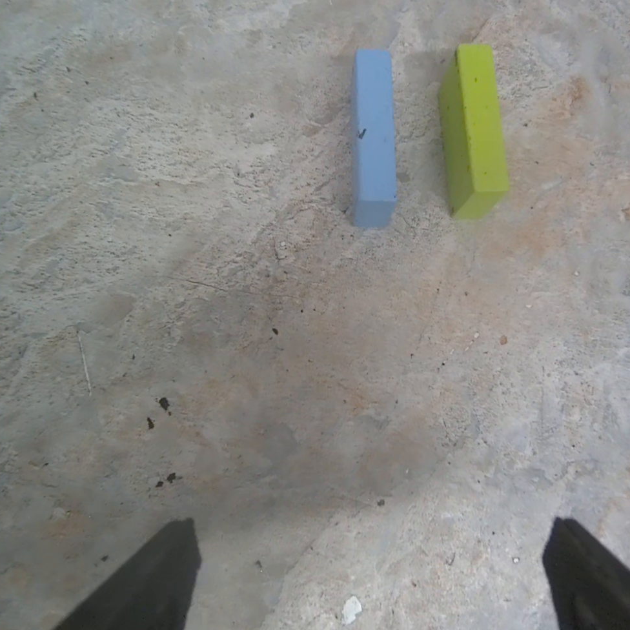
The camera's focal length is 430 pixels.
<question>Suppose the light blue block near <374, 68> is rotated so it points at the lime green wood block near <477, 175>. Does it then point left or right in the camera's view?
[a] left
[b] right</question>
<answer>b</answer>
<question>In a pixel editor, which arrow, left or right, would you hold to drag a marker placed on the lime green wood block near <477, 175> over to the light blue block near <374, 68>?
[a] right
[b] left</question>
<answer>b</answer>
